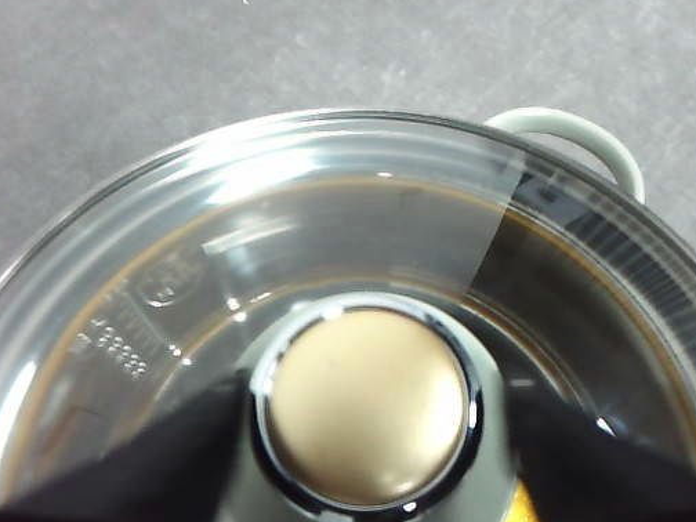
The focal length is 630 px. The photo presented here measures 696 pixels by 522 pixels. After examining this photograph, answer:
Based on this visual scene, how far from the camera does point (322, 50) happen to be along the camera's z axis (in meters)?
0.437

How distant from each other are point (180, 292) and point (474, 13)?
0.328 metres

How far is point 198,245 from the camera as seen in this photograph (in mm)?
227

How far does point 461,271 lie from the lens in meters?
0.250

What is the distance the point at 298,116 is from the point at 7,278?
11.0cm

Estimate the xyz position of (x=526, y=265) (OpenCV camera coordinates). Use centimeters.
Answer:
(6.8, 0.2, 23.7)

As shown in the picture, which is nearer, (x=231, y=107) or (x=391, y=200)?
(x=391, y=200)

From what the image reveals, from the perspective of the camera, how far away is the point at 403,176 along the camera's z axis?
0.229 m

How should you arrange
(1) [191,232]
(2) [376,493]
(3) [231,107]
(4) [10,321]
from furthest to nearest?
(3) [231,107] → (1) [191,232] → (4) [10,321] → (2) [376,493]

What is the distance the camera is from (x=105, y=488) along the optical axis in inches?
3.35

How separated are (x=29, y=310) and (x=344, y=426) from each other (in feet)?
0.418

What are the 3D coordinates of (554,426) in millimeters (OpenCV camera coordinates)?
(33, 27, 100)

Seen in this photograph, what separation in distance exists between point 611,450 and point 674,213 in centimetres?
32.2

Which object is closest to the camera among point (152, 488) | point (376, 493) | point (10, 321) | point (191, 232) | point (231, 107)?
point (152, 488)

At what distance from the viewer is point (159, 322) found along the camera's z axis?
22.9 cm

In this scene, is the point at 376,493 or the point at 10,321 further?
the point at 10,321

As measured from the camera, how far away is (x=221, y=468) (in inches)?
4.41

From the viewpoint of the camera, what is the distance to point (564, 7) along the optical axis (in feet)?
1.473

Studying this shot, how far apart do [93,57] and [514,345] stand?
13.74 inches

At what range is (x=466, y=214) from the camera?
0.765 feet

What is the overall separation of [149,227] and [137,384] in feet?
0.187

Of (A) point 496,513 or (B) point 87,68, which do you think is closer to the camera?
(A) point 496,513

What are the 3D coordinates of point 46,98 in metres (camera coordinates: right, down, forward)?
(-0.199, -0.107, 0.425)
